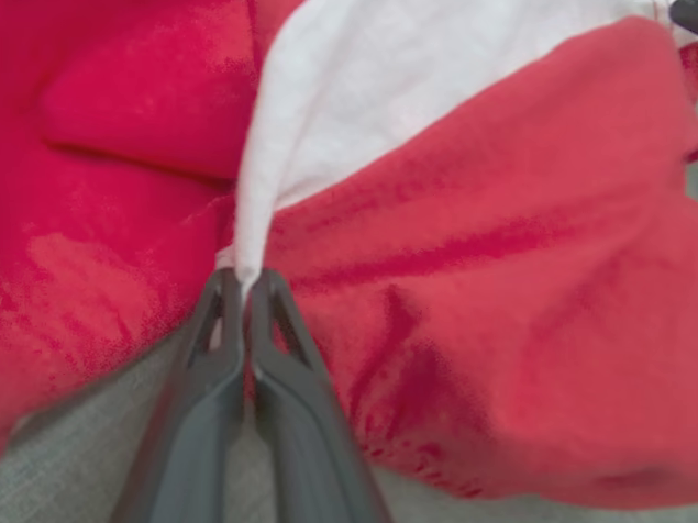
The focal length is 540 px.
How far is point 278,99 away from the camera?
4.00 inches

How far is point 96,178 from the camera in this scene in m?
0.117

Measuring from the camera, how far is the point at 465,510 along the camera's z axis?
14.2cm

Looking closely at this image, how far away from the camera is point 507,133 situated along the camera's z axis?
0.114 meters

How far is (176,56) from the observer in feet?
0.401

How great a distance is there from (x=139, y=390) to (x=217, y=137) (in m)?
0.061

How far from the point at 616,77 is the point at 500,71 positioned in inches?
1.03

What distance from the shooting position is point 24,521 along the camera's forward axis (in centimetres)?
9.3

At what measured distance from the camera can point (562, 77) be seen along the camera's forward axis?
11.9 cm

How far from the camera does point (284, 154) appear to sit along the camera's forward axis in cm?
10.3

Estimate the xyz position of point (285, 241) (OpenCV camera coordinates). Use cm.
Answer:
(-1.3, -0.4, 10.8)

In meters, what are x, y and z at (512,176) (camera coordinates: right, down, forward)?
(0.033, -0.017, 0.116)

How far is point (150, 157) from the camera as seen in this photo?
4.83 inches

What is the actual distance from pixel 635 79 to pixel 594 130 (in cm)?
1.8

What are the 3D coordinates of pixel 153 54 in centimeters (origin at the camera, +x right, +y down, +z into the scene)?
(-4.6, -4.9, 12.1)
